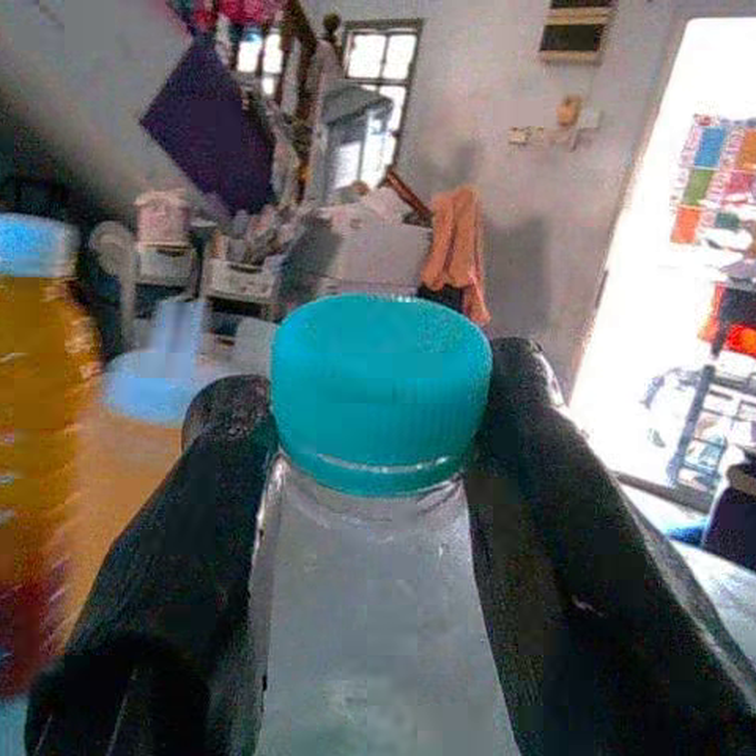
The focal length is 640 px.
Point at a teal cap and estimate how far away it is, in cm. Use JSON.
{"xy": [381, 378], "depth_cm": 7.7}
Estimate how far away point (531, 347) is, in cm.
9.2
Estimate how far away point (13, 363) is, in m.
0.222
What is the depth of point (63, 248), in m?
0.229
